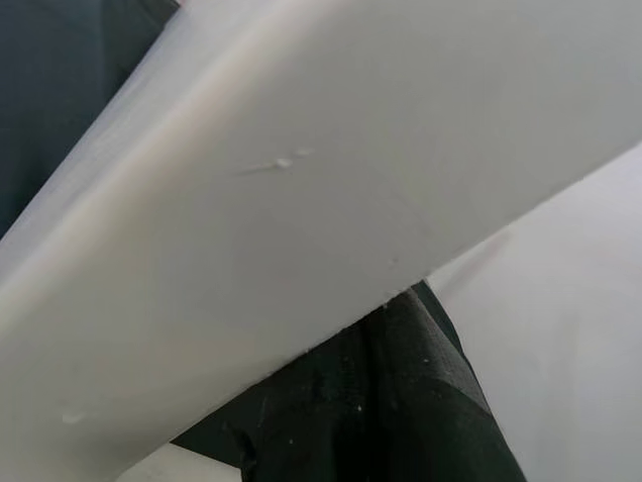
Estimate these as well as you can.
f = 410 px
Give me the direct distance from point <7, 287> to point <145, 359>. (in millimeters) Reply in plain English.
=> The distance from point <7, 287> to point <145, 359> is 23 millimeters.
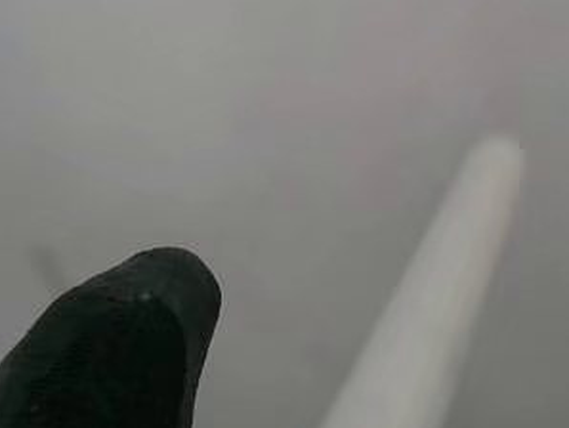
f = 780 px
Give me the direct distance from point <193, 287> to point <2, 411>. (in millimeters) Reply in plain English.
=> The distance from point <193, 287> to point <2, 411> is 30 millimeters.
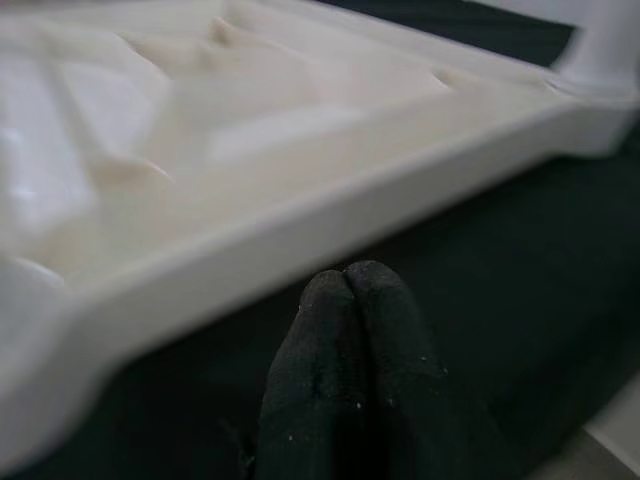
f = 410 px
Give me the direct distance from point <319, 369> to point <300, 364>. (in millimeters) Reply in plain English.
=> The distance from point <319, 369> to point <300, 364> is 3 millimeters.
